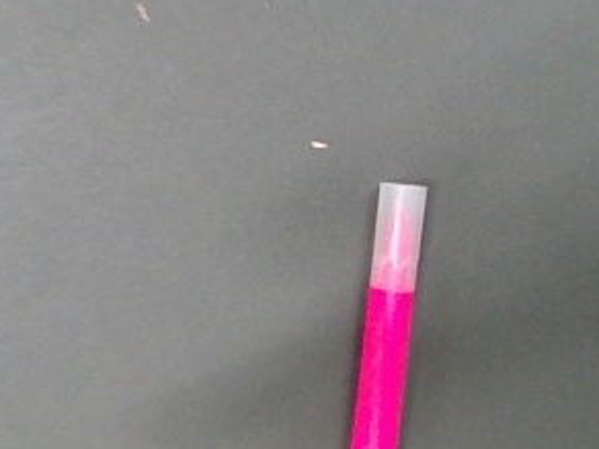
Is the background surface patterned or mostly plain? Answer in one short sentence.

It is mostly plain, with a few small pale specks on it.

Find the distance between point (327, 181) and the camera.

Roughly 10.8 inches from the viewpoint.

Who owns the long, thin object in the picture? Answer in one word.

Unknown, as the photo doesn't show who owns it.

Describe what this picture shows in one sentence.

A bright pink, pen-like object with a cloudy see-through tip lies on a dark grey surface with a few small pale specks.

